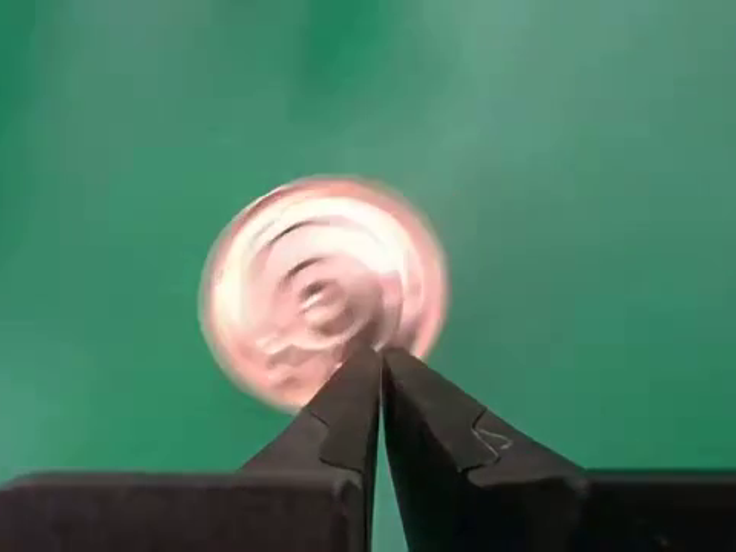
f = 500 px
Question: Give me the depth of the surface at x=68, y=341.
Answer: That's 0.225 meters.

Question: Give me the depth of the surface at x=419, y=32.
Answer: That's 0.235 meters.

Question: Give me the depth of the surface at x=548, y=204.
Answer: That's 0.233 meters.

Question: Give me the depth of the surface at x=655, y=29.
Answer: That's 0.238 meters.

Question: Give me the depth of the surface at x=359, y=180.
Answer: That's 0.232 meters.

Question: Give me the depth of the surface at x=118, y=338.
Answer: That's 0.226 meters.

